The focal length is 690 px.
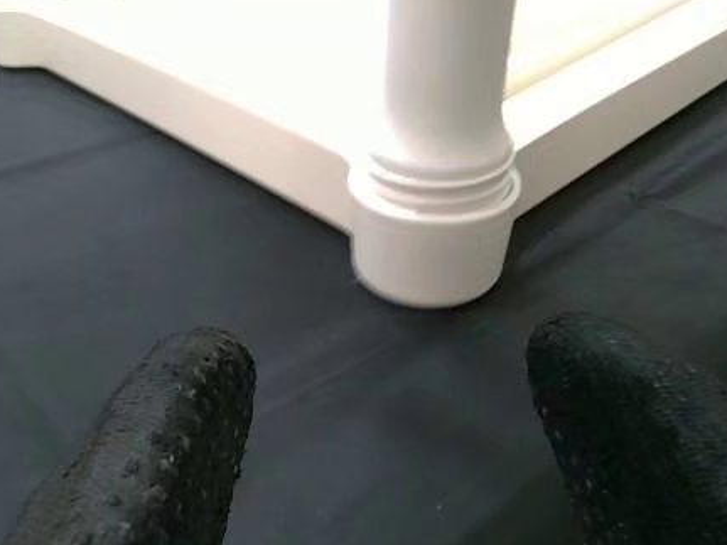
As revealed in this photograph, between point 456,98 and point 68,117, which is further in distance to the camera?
point 68,117

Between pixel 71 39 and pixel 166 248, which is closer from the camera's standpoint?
pixel 166 248

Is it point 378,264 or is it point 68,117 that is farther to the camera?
point 68,117

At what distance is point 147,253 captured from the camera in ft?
0.830

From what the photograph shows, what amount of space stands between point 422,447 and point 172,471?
0.126 meters

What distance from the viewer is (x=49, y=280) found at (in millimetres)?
238

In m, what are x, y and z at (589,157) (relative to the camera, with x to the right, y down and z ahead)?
(0.098, -0.049, 0.295)

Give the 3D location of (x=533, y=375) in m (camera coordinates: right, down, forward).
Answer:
(0.026, 0.015, 0.101)

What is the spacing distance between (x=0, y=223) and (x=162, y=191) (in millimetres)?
65

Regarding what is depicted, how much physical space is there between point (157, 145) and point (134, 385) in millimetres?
266

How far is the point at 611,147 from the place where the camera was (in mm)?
305

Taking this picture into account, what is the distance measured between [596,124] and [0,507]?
0.840 feet

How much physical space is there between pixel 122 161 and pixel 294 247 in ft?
0.349

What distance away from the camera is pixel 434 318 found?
22.7cm

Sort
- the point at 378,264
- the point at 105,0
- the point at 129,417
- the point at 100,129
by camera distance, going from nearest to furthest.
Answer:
the point at 129,417 < the point at 378,264 < the point at 100,129 < the point at 105,0

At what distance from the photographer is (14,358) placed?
0.206 metres

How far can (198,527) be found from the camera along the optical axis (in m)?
0.068

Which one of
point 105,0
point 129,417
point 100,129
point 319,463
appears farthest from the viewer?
point 105,0

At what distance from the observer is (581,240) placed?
0.265 metres

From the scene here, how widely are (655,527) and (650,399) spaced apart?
0.013 meters

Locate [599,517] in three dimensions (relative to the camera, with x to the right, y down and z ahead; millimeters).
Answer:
(28, 29, 81)

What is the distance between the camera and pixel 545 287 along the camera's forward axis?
241 mm

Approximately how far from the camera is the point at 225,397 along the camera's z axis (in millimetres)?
84
